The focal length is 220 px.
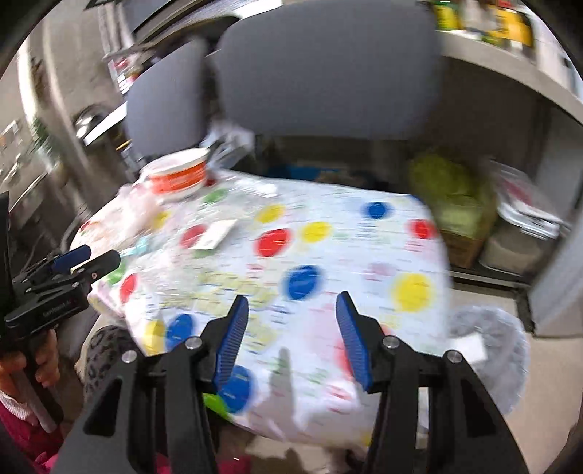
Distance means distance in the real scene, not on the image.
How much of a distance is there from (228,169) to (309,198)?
1.867 ft

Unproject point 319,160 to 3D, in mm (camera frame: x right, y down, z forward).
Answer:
(127, -385, 958)

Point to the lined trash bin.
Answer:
(503, 328)

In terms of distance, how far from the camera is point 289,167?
3.374 feet

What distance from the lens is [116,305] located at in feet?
0.829

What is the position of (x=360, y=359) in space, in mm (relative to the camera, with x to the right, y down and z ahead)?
(27, 43, 75)

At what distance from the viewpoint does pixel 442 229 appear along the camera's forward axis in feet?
1.690

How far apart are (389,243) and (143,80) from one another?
2.382ft

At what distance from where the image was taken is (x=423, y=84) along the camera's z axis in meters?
0.210

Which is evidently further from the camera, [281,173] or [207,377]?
[281,173]

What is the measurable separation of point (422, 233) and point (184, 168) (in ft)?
1.313

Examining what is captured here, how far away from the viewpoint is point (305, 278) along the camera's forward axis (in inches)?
9.14

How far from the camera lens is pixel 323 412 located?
0.135 metres

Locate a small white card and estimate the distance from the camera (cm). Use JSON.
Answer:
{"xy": [215, 235], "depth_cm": 30.3}

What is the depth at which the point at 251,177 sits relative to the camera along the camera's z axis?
432 mm

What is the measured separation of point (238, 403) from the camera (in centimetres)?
15.4

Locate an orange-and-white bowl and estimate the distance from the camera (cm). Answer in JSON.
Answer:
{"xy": [179, 175], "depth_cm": 36.6}

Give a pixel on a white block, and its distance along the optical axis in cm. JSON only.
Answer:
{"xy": [470, 348], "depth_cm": 33.9}

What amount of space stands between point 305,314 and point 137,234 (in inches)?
12.04

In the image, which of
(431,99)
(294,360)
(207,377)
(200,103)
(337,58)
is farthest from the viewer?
(200,103)

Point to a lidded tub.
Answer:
(525, 219)

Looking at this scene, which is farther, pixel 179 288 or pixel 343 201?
pixel 343 201
